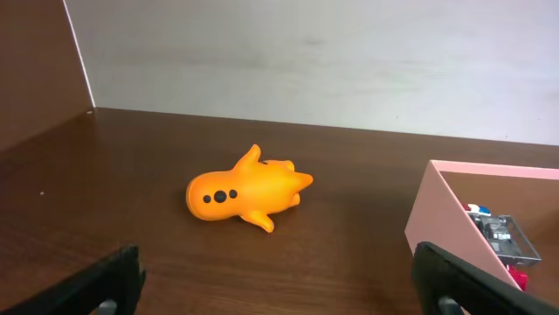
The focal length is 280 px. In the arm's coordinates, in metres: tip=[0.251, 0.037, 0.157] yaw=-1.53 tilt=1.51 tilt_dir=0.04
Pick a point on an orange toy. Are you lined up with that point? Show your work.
Orange toy: at (251, 192)
Where the gripper would land if it went straight down: below the image
Error right in the image ≈ -0.031 m
Error up in the image ≈ 0.195 m
Image right, in the arm's axes = (cos(yaw), sin(yaw)) = (cos(-1.53), sin(-1.53)) = (0.041, -0.999)
Image up, in the arm's axes = (-sin(yaw), cos(yaw)) = (0.999, 0.041)
Move = error right · image right + error up · image up = -0.031 · (0.041, -0.999) + 0.195 · (0.999, 0.041) = (0.194, 0.039) m
Goal = tip + move = (0.251, 0.037) + (0.194, 0.039) = (0.445, 0.076) m
Distance to move = √(0.194² + 0.039²) = 0.198 m
Lined up (within 0.02 m)? 0.198 ≥ 0.02, so no
